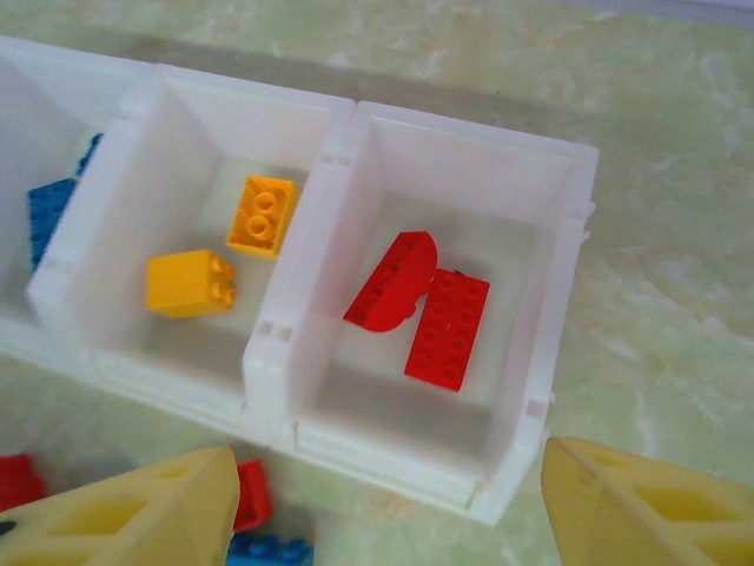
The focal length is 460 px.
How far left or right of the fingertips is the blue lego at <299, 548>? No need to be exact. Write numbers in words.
left by four centimetres
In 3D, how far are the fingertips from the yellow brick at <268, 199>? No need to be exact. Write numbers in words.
twenty-three centimetres
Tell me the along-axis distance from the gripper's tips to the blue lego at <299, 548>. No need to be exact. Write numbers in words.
nine centimetres
